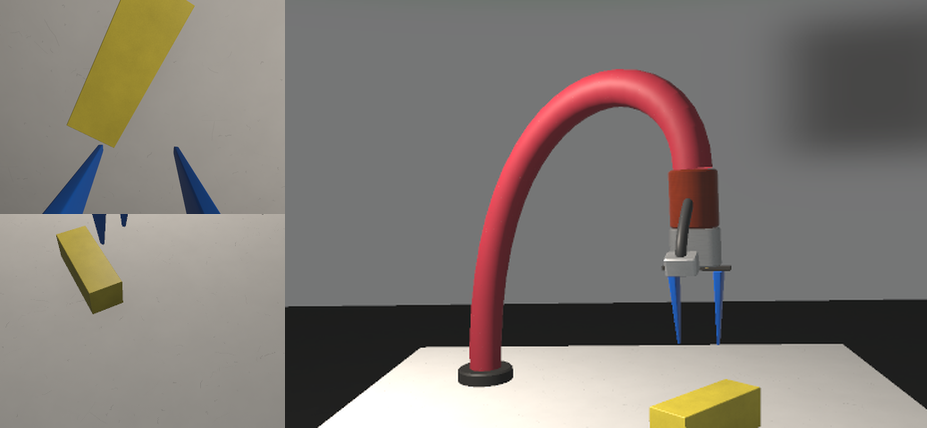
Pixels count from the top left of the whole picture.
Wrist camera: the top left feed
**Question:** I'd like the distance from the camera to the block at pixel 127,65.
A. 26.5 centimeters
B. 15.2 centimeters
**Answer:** B.

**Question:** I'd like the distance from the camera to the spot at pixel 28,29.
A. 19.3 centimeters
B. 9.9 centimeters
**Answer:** A.

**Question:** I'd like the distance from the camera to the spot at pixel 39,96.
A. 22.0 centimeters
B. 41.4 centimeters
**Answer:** A.

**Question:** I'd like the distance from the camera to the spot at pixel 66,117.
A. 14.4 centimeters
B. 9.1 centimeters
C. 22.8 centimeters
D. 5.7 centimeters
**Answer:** C.

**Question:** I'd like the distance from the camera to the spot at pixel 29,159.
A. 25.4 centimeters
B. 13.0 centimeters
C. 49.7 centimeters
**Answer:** A.

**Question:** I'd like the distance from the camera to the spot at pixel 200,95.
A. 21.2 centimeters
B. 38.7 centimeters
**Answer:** A.

